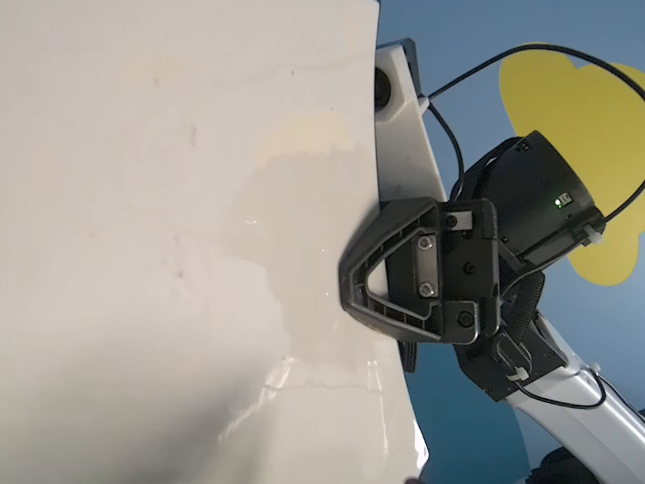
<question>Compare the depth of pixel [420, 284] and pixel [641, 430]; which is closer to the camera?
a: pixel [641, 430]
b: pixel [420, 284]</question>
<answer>b</answer>
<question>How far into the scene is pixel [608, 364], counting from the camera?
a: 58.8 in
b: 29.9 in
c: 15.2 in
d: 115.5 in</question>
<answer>b</answer>
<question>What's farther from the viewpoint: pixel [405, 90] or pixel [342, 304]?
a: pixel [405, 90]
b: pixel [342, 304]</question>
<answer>a</answer>
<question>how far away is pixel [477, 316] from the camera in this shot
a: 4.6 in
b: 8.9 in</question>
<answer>b</answer>
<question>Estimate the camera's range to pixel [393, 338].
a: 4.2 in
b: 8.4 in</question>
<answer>b</answer>
